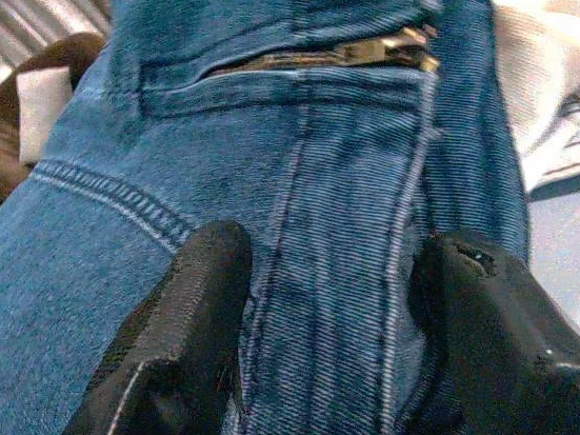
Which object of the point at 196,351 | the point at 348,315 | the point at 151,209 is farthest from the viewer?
the point at 151,209

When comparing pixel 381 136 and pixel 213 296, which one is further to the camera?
pixel 381 136

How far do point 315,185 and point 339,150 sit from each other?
0.01 meters

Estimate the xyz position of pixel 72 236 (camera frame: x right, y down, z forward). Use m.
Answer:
(-0.072, 0.006, 0.143)

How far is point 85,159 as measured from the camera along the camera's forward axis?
0.17m

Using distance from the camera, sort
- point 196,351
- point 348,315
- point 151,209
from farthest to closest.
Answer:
point 151,209 → point 348,315 → point 196,351

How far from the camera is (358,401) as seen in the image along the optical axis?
0.262ft

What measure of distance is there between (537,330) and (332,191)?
0.05 meters

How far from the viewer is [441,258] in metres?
0.09

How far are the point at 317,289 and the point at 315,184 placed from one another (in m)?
0.03

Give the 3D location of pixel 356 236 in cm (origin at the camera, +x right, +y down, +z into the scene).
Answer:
(1.4, 0.4, 9.1)

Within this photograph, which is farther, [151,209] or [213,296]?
[151,209]

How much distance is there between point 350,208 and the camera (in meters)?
0.10

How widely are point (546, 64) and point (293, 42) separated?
2.73 inches

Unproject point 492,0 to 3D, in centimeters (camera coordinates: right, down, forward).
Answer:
(5.3, -5.7, 10.9)

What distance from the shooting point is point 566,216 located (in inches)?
4.68

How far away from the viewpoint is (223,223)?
0.10m

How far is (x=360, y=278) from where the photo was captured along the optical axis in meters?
0.09

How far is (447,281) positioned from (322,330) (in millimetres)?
27

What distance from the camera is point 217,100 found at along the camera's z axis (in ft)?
0.43

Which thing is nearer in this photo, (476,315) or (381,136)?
(476,315)

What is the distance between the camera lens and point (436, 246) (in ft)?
0.29

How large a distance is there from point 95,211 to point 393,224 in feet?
0.34
